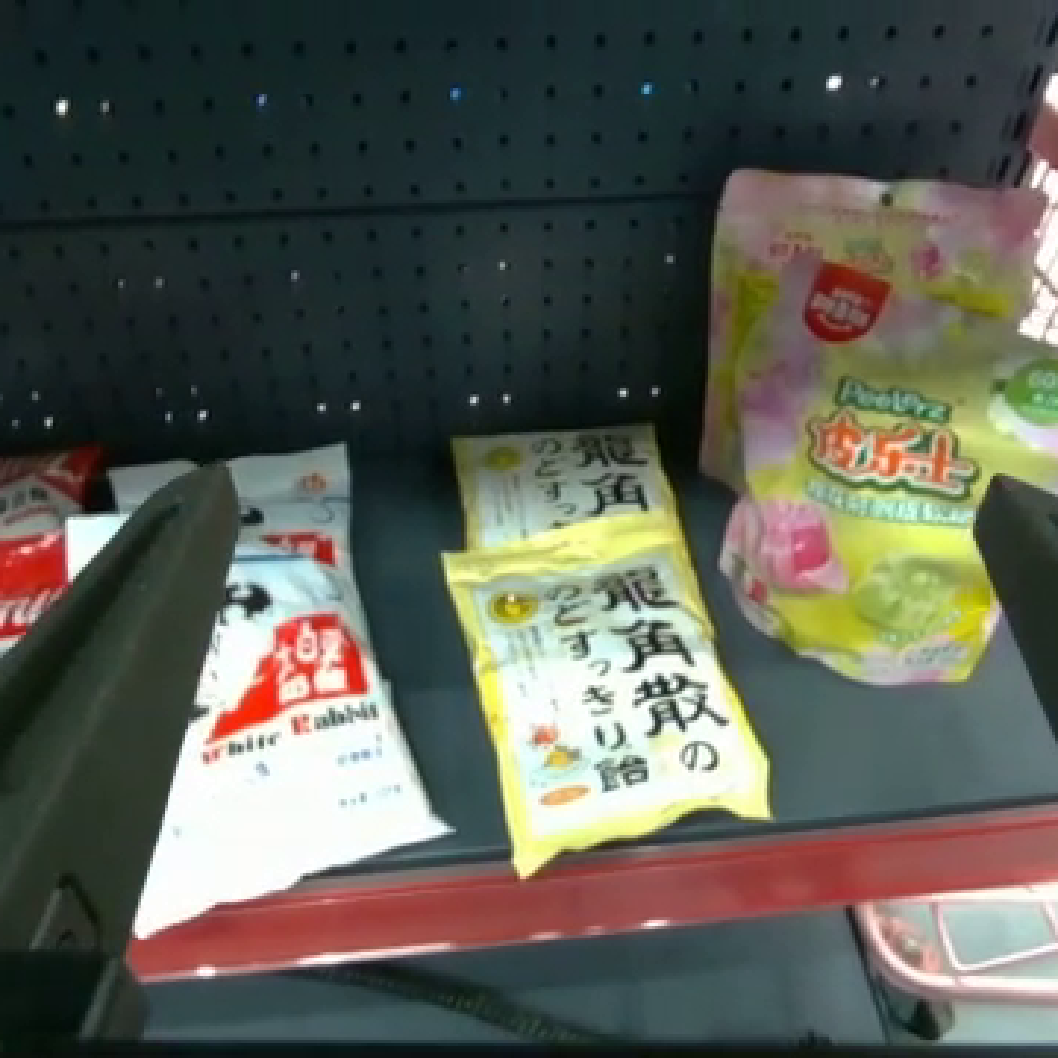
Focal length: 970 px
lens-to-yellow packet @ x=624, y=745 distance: 46 cm
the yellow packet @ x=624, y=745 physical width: 12 cm
